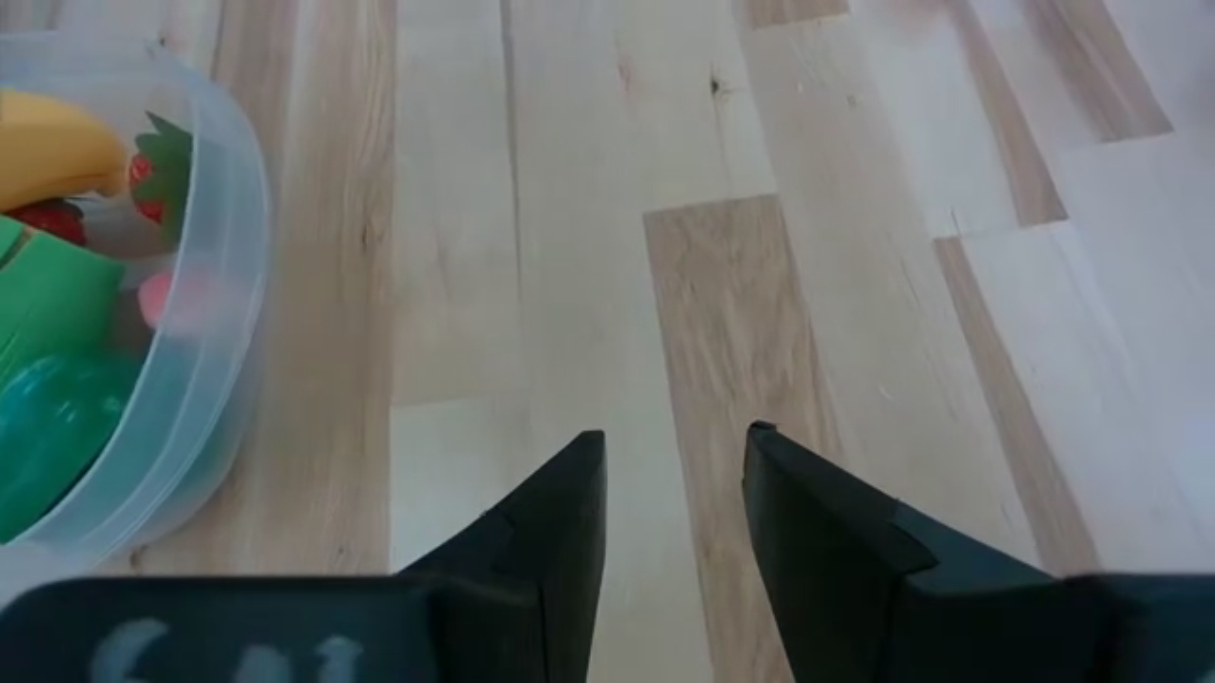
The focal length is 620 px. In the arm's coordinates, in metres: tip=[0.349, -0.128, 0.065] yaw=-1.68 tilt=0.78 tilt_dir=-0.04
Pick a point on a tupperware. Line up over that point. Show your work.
Tupperware: pixel (200, 323)
Where the gripper would land: (667, 517)
Error right in the picture ≈ -0.117 m
Error up in the picture ≈ 0.041 m
Picture right, in the arm's axes = (cos(yaw), sin(yaw)) = (cos(-1.68), sin(-1.68)) = (-0.109, -0.994)
Picture up, in the arm's axes = (-sin(yaw), cos(yaw)) = (0.994, -0.109)
Move = error right * picture right + error up * picture up = -0.117 * (-0.109, -0.994) + 0.041 * (0.994, -0.109) = (0.054, 0.112) m
New position = tip + move = (0.349, -0.128) + (0.054, 0.112) = (0.403, -0.016) m
Distance to move = sqrt(0.054^2 + 0.112^2) = 0.124 m
Lined up before moving (within 0.02 m)? 0.124 >= 0.02, so no
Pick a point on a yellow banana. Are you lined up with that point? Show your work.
Yellow banana: pixel (48, 141)
Where the gripper would land: (667, 517)
Error right in the picture ≈ -0.181 m
Error up in the picture ≈ 0.103 m
Picture right, in the arm's axes = (cos(yaw), sin(yaw)) = (cos(-1.68), sin(-1.68)) = (-0.109, -0.994)
Picture up, in the arm's axes = (-sin(yaw), cos(yaw)) = (0.994, -0.109)
Move = error right * picture right + error up * picture up = -0.181 * (-0.109, -0.994) + 0.103 * (0.994, -0.109) = (0.122, 0.169) m
New position = tip + move = (0.349, -0.128) + (0.122, 0.169) = (0.471, 0.041) m
Distance to move = sqrt(0.122^2 + 0.169^2) = 0.208 m
Lined up (within 0.02 m)? 0.208 >= 0.02, so no
